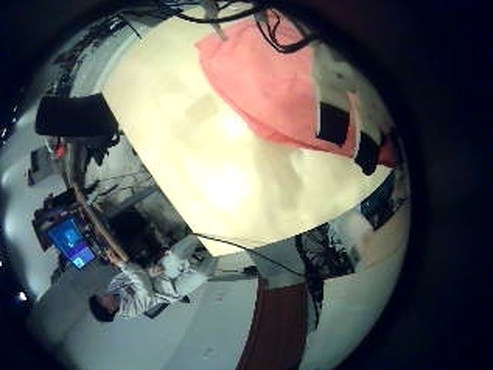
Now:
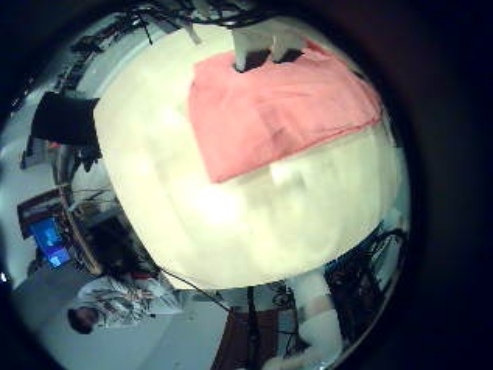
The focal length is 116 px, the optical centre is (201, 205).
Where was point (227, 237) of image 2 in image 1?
[275, 173]
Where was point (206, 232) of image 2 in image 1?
[251, 171]
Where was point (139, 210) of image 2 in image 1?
[170, 167]
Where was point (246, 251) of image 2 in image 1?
[295, 187]
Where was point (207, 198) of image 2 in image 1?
[250, 132]
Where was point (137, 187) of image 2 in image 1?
[167, 141]
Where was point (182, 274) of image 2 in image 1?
[223, 235]
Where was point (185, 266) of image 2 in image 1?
[227, 223]
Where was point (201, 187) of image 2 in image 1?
[242, 122]
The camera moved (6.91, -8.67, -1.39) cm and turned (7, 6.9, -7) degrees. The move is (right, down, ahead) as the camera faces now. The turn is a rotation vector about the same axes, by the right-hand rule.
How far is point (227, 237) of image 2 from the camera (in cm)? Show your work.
Match in image 1: (275, 173)
Lens distortion: too large to triangulate
Estimated depth ≈ 23.3 cm
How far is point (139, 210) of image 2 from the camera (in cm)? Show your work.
Match in image 1: (170, 167)
Lens distortion: too large to triangulate
Estimated depth ≈ 29.6 cm
